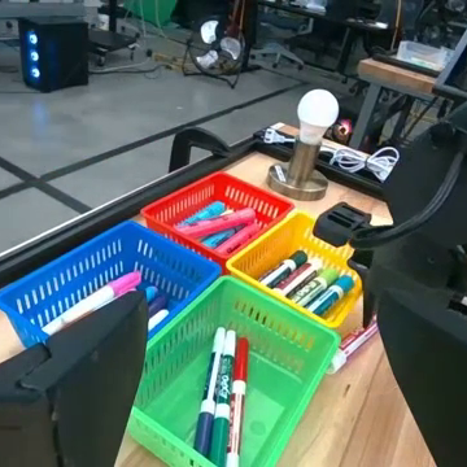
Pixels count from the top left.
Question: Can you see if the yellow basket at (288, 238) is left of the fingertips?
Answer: no

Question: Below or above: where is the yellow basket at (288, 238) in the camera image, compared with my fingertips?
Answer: above

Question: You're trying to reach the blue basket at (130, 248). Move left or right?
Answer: left

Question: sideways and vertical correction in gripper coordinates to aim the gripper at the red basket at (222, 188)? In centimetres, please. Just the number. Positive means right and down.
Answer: -2.1, 7.2

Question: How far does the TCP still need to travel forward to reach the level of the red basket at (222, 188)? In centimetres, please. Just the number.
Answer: 44.0

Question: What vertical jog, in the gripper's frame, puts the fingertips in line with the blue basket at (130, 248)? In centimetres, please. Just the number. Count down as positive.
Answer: 9.8

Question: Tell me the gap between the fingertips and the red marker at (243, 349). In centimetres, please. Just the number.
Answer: 26.8

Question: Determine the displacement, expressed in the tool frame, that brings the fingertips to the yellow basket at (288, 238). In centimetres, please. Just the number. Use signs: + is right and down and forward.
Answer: 5.7, 11.3, 36.6

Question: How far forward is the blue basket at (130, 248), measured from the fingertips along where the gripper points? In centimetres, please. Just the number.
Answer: 29.5

